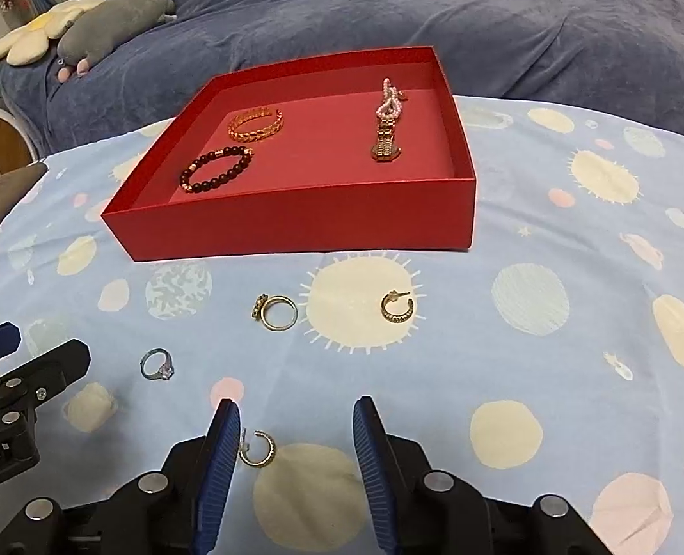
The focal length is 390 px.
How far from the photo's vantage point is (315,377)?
0.189m

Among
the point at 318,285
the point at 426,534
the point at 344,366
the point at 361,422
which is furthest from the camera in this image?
the point at 318,285

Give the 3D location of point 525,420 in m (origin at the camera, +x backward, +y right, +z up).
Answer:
(-0.159, 0.086, -0.063)

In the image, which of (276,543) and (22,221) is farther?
(22,221)

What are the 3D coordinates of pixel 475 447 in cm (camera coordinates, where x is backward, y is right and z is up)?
(-15.5, 6.1, -7.3)

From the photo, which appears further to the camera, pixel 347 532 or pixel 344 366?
pixel 344 366

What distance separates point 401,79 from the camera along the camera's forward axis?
1.208 ft

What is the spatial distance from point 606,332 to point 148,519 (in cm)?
21.7

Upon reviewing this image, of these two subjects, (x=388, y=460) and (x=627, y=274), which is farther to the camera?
(x=627, y=274)

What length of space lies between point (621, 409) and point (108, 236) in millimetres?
383

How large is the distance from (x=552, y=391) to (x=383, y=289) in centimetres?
10.6

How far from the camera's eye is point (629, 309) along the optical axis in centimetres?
18.2

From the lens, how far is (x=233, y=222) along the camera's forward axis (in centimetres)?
22.8

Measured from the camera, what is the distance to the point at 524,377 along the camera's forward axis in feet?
0.565

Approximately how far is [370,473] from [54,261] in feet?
1.120

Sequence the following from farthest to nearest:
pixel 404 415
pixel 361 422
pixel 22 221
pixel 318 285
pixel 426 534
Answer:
pixel 22 221 > pixel 318 285 > pixel 404 415 > pixel 361 422 > pixel 426 534

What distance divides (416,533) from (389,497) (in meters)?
0.011

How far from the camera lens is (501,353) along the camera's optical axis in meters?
0.183

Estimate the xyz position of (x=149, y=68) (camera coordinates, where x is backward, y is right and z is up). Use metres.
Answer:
(-0.799, -0.460, 0.537)

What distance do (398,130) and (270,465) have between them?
0.914ft

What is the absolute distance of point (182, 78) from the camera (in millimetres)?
799

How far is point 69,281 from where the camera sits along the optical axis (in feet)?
0.882

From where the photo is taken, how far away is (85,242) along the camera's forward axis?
29.8 centimetres
